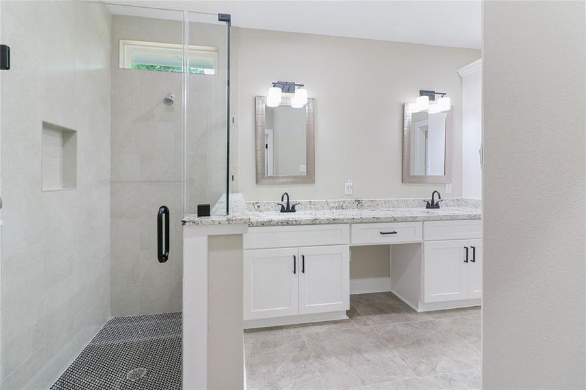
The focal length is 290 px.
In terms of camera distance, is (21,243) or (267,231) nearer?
(21,243)

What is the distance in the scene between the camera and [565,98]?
0.55 metres

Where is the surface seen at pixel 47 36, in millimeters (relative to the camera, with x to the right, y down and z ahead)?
(-1312, -848, 1553)

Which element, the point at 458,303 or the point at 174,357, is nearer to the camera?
the point at 174,357

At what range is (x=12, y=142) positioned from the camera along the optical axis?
4.34 ft

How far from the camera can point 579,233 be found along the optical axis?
53 centimetres

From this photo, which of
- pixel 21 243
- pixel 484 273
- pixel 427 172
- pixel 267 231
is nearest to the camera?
pixel 484 273

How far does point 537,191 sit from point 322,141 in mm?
2391

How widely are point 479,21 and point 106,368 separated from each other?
3.94 metres

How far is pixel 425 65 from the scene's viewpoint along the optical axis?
10.3ft

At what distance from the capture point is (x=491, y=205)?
727 mm

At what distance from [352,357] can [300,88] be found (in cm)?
232

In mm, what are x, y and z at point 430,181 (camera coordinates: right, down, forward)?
(1491, -144, 3146)

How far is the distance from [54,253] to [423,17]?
3283 millimetres

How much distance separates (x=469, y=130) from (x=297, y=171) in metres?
1.96

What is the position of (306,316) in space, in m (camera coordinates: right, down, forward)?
(0.11, 1.00, 2.38)

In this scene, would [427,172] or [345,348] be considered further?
[427,172]

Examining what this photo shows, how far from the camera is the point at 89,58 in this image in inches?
80.1

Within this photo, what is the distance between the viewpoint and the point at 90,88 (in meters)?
2.05

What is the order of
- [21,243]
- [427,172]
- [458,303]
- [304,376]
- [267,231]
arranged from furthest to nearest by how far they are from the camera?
[427,172] > [458,303] > [267,231] > [304,376] > [21,243]

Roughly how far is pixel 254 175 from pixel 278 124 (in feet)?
1.80

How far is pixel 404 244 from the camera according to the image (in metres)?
2.72

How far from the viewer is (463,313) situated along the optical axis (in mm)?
2541
